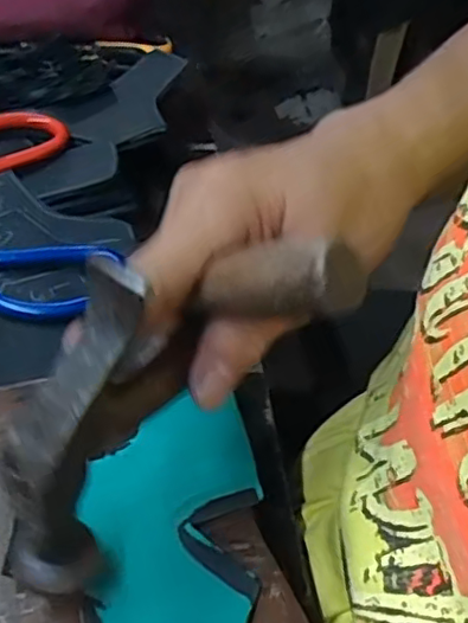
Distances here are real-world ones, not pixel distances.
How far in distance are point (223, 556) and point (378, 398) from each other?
85 millimetres

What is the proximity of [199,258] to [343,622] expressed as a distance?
0.160 meters

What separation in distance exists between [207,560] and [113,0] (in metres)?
0.506

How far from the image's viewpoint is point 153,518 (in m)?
0.259

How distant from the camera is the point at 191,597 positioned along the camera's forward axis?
24.1 centimetres

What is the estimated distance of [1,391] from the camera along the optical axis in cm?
30.9

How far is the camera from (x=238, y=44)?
1.992m

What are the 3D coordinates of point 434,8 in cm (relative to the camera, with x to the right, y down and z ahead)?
(56.1, -84.7, 204.6)

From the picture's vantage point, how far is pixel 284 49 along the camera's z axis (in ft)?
6.710

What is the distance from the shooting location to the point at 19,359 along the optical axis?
1.101 ft

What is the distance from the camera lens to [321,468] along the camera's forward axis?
13.24 inches

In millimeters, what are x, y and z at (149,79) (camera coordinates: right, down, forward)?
(-60, -161, 494)

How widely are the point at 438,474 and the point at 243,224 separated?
9.9 cm

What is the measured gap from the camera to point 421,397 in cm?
22.6

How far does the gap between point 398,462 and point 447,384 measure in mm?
39

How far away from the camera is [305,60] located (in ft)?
6.774

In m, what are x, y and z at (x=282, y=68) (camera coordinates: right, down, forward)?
(0.136, -0.697, 2.060)
